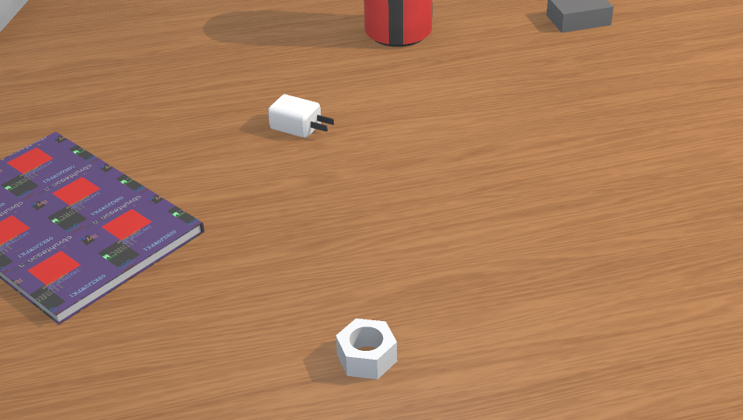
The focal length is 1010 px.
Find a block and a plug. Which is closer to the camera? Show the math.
Block: pixel (579, 14), depth ≈ 110.3 cm
Plug: pixel (297, 116), depth ≈ 94.8 cm
Compare the depths: 94.8 < 110.3
Answer: plug
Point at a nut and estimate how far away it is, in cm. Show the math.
Location: (371, 359)
Opposite edges: (336, 348), (396, 348)
Size in the image = 396 − 336 = 60 px
Real size ≈ 4.2 cm
Depth = focal length × real size / size in the image = 1010 × 4.2 / 60 = 70.7 cm
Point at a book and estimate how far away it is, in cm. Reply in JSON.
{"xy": [79, 227], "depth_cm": 84.7}
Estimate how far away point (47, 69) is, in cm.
107.6
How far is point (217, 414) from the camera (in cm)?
69.8
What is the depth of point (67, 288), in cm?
78.7
